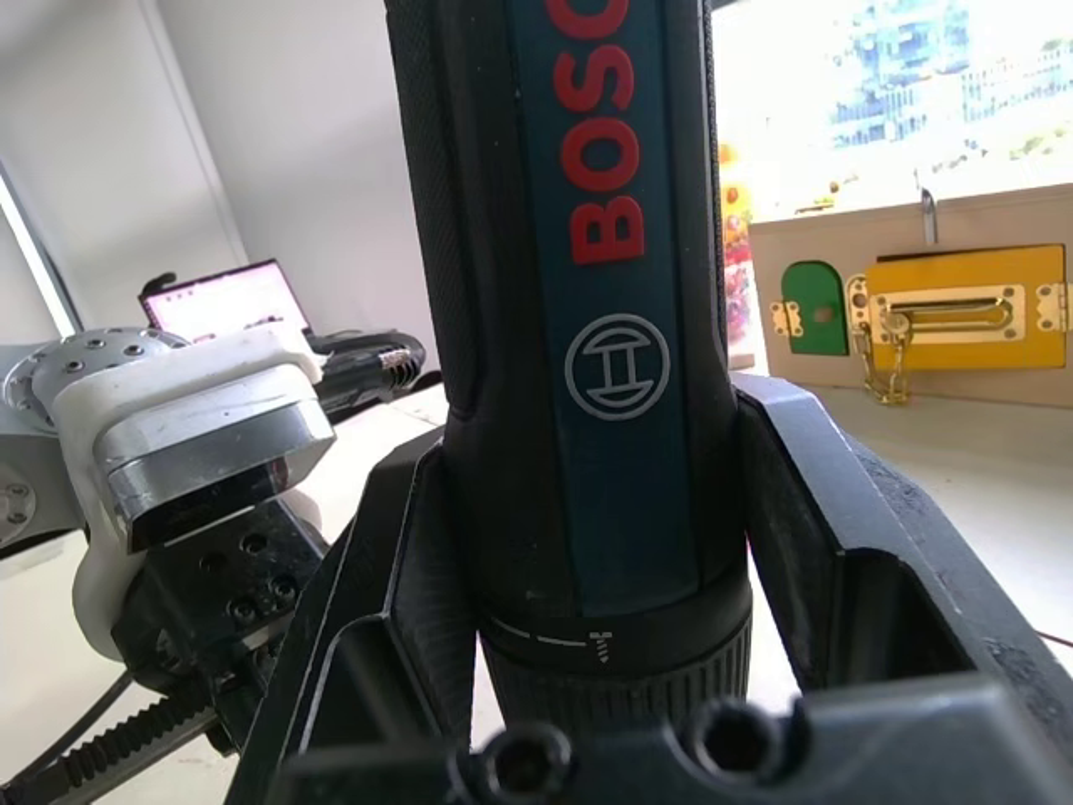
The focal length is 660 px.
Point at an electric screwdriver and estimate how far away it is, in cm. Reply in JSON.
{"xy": [560, 133], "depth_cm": 6.1}
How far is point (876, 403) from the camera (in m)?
0.440
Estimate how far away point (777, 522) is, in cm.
6.9
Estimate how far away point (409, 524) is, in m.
0.070
